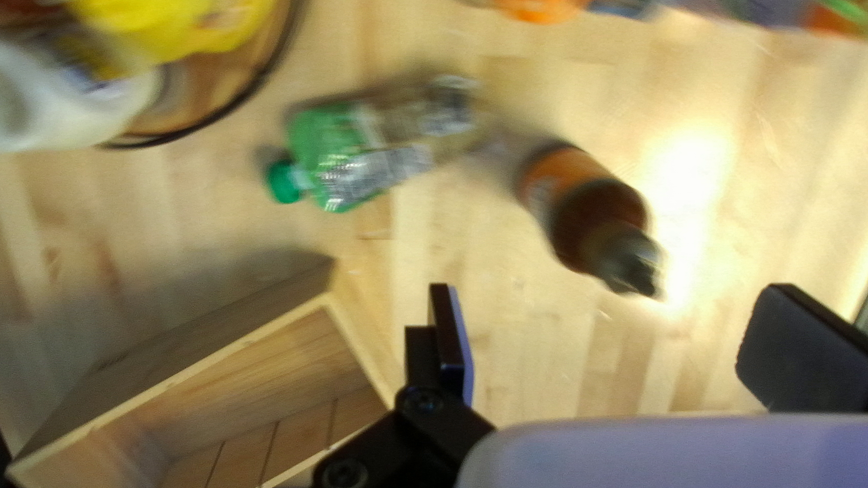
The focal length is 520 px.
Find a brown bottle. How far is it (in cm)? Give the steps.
Location: (594, 217)
Opposite edges: (564, 265), (626, 184)
Apparent size = sqrt((626 - 564)^2 + (265 - 184)^2) = 102 px
Actual size: about 5.4 cm
Distance = focal length * actual size / apparent size = 520 * 5.4 / 102 = 27.5 cm
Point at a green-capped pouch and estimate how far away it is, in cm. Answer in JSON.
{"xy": [369, 141], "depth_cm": 35.7}
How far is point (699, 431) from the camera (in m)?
0.078
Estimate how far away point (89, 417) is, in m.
0.375
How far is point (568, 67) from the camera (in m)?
0.352
